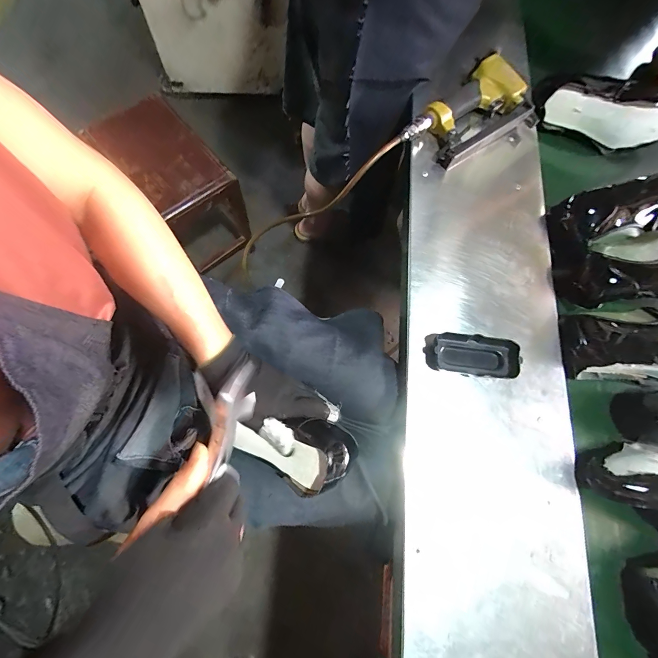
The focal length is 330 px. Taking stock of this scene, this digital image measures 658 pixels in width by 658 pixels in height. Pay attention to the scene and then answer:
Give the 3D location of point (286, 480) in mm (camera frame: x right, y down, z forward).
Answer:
(-50, 178, 387)

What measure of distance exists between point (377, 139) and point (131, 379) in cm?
59.7

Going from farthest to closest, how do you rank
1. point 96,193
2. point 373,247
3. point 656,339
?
point 373,247
point 656,339
point 96,193

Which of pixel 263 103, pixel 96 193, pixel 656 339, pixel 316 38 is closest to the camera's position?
pixel 96 193

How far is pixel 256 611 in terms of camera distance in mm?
938

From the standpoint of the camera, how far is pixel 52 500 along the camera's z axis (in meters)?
0.390

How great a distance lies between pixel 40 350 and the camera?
0.231 metres

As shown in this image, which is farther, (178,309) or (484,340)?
(484,340)

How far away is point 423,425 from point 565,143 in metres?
0.626

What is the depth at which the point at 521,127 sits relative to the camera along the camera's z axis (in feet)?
1.896

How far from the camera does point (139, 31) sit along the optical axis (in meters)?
1.604

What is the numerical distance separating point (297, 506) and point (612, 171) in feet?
2.863

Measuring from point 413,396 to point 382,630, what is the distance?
0.868 metres

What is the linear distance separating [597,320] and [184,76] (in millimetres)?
1590

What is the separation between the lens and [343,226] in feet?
3.553

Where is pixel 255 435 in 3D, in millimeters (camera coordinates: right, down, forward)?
(-90, 129, 399)

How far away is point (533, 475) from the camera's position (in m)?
0.417

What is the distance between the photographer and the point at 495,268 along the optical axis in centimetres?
48.9

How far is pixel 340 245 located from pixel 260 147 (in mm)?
593

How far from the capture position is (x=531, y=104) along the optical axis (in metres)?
0.544

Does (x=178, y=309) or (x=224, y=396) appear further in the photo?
(x=178, y=309)

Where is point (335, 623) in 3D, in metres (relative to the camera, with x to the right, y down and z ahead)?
(0.019, 0.833, 0.930)

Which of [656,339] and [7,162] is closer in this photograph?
[7,162]
